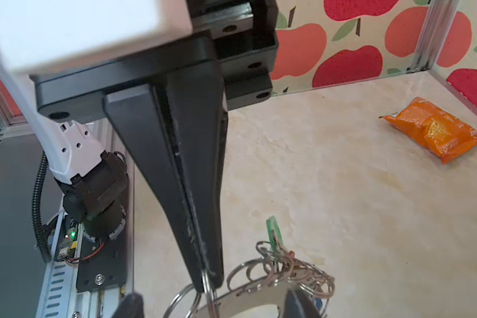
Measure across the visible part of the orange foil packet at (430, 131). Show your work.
Real span ≈ 7.9 cm
Edges: (422, 146), (443, 110)
Span in the image = √((443 - 422)² + (146 - 110)²) = 42 px
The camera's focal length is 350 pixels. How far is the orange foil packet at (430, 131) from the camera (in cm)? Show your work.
Depth = focal length · real span / span in the image = 350 · 7.9 / 42 = 65.8 cm
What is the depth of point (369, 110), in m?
0.740
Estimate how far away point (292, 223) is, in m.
0.555
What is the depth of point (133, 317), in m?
0.083
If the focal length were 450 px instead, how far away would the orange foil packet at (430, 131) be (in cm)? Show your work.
Depth = focal length · real span / span in the image = 450 · 7.9 / 42 = 84.6 cm
